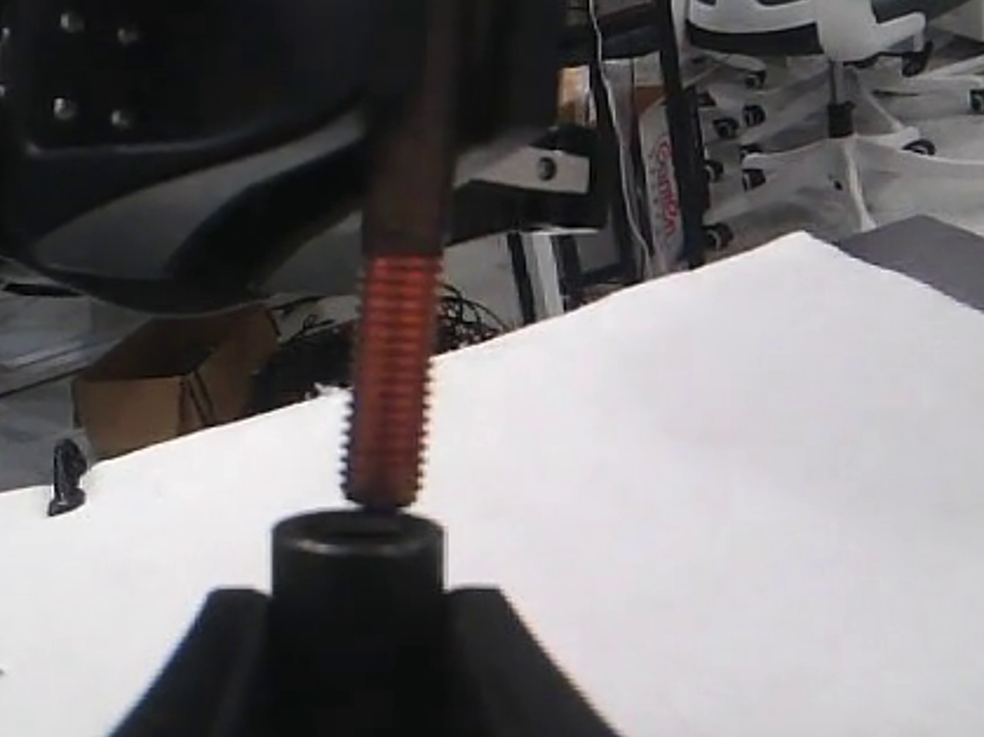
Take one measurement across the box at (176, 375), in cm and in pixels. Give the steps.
Real size ≈ 40.0 cm
Edges: (76, 407), (276, 345)
Size in pixels = √((276 - 76)² + (407 - 345)²) = 209 px
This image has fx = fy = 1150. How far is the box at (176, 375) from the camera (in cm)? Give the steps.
Distance from the camera = focal length × real size / size in pixels = 1150 × 40.0 / 209 = 220.1 cm
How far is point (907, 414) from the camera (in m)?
0.55
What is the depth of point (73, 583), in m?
0.61
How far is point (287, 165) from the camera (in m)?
0.13
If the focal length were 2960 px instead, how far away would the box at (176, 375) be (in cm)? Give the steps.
Distance from the camera = focal length × real size / size in pixels = 2960 × 40.0 / 209 = 566.5 cm
